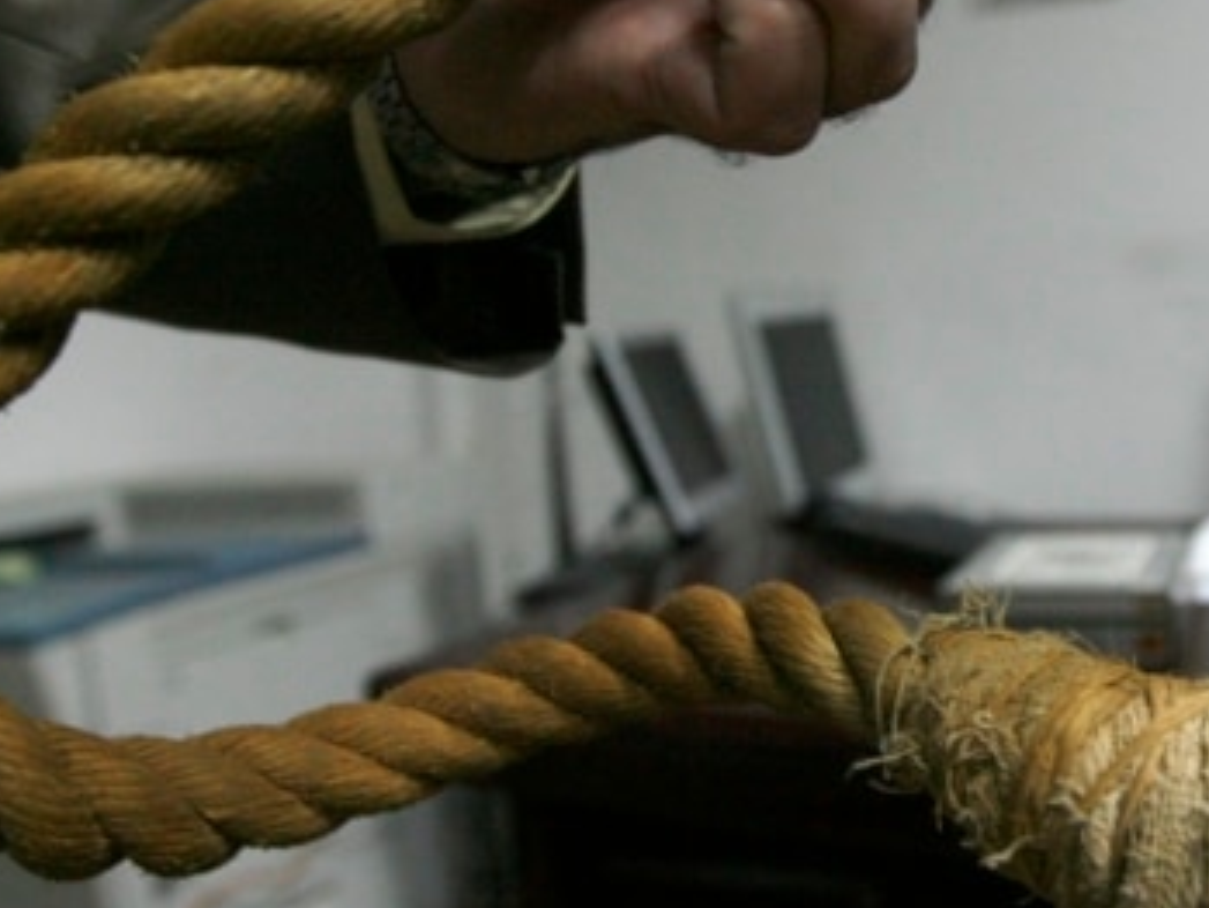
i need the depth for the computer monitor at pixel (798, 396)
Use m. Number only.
2.17
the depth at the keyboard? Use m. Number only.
1.89
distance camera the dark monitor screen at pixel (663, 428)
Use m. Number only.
2.06
